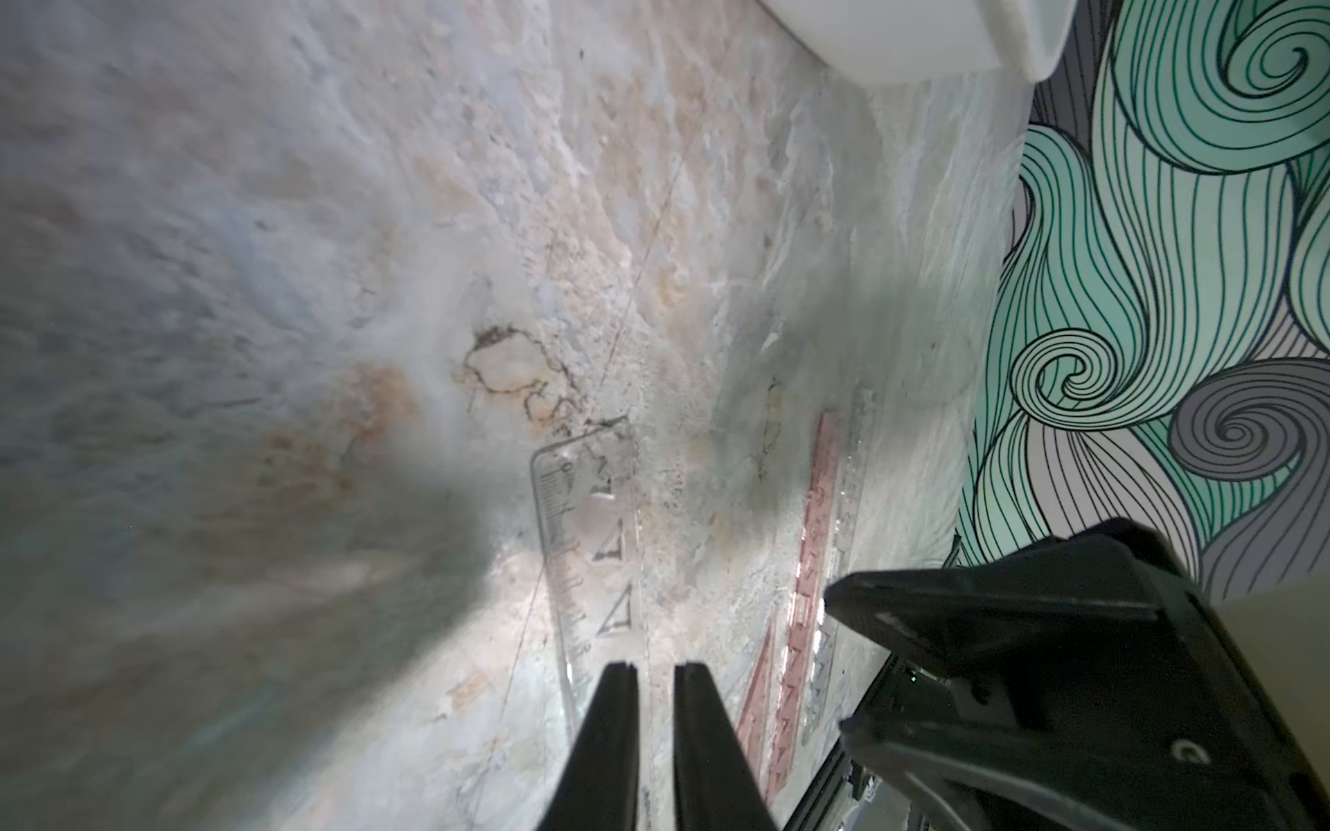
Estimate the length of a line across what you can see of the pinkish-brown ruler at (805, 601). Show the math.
Physical size ≈ 21.0 cm
Endpoints: (777, 791), (833, 412)
Size in the image = sqrt((833 - 777)^2 + (791 - 412)^2) = 383 px
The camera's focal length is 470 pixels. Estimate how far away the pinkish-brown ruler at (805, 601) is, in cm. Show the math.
Distance from the camera = focal length * physical size / size in the image = 470 * 21.0 / 383 = 25.8 cm
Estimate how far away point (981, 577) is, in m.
0.136
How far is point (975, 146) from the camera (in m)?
0.359
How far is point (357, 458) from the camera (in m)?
0.080
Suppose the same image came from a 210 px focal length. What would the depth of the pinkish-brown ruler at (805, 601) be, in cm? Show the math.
Distance from the camera = focal length * physical size / size in the image = 210 * 21.0 / 383 = 11.5 cm
